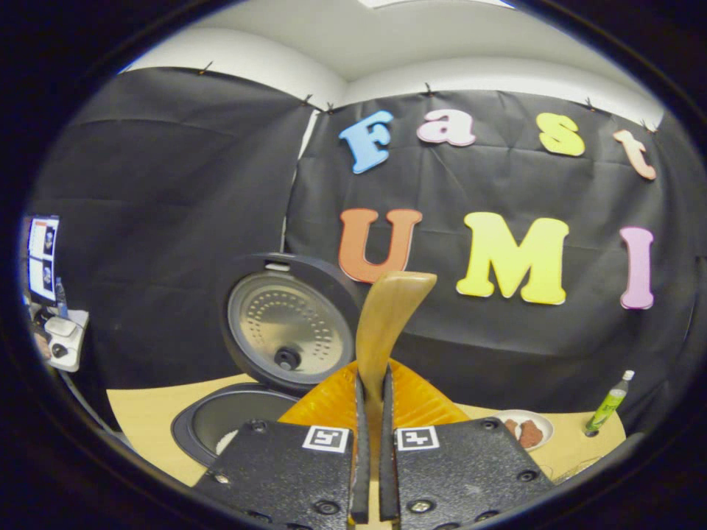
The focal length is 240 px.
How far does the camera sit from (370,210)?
857 mm

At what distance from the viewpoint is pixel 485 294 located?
0.620 metres

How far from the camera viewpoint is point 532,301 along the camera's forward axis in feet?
1.774

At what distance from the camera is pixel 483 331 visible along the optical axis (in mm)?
599

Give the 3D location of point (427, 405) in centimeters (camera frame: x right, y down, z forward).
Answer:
(2.9, 6.6, 7.8)

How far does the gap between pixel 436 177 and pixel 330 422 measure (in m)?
0.854

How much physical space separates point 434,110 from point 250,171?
844mm

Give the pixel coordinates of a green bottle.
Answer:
(607, 405)

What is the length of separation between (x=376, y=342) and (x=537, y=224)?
0.747 meters

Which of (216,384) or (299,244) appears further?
(299,244)

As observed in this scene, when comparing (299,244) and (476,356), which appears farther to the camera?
(299,244)

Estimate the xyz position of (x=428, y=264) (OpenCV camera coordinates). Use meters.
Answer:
(0.238, -0.002, 0.721)

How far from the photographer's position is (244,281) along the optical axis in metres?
0.278

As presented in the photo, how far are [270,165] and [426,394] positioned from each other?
1096 millimetres

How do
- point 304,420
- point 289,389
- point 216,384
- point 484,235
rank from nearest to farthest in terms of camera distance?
point 304,420
point 289,389
point 216,384
point 484,235

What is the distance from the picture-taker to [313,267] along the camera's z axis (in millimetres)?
246

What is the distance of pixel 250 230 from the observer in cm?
90.4

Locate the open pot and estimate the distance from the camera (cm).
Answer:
(225,419), 22.0 cm

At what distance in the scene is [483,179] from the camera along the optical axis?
2.185ft
